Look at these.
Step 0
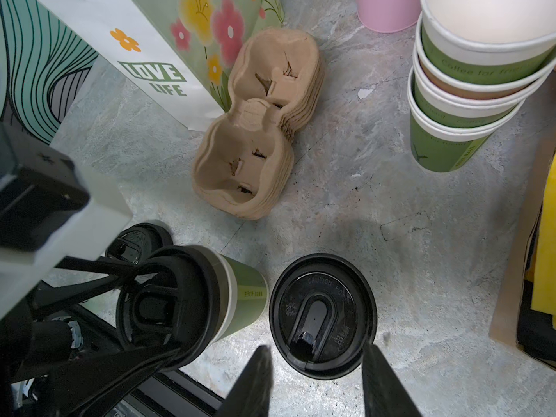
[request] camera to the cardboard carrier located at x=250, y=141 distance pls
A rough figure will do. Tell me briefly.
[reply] Roughly 0.33 metres.
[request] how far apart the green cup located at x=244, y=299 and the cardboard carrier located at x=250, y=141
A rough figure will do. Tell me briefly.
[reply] 0.17 metres
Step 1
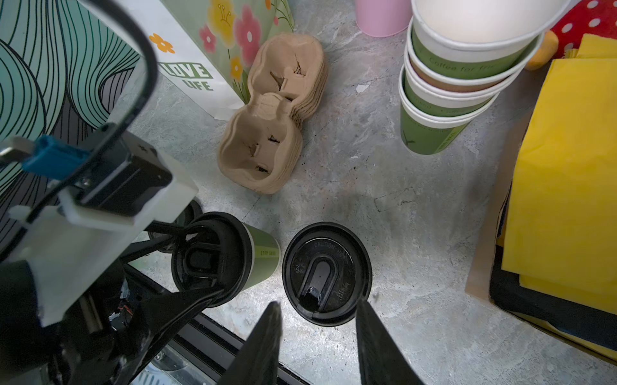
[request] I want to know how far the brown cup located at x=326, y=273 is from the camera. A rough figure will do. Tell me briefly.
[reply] Estimated at 0.20 metres.
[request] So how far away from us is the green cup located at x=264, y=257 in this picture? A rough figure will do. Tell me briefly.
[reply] 0.26 metres from the camera.
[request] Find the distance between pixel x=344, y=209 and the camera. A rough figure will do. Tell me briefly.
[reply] Approximately 0.31 metres.
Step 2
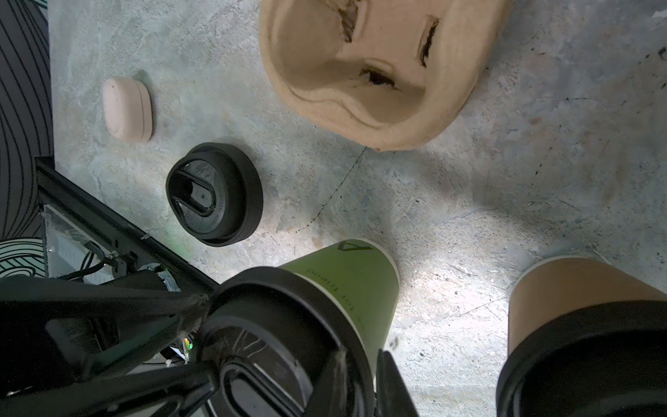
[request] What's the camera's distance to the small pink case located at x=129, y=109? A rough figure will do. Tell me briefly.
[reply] 0.28 metres from the camera.
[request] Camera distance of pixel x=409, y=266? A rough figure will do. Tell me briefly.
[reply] Around 0.19 metres.
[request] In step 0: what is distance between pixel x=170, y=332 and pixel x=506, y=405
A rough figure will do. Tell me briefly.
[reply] Around 0.29 metres, point to point.
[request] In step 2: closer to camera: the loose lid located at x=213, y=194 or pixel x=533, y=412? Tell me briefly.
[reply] Pixel x=533, y=412 is nearer.
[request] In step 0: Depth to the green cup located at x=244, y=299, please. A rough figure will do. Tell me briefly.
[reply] Depth: 0.26 metres.
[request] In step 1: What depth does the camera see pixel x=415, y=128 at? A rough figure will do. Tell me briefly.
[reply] Estimated at 0.24 metres.
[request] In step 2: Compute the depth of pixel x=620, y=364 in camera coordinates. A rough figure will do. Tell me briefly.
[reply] It's 0.07 metres away.
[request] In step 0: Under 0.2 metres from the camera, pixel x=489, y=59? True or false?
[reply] True
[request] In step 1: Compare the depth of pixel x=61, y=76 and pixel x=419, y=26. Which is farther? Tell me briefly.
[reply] Pixel x=61, y=76 is the farther one.
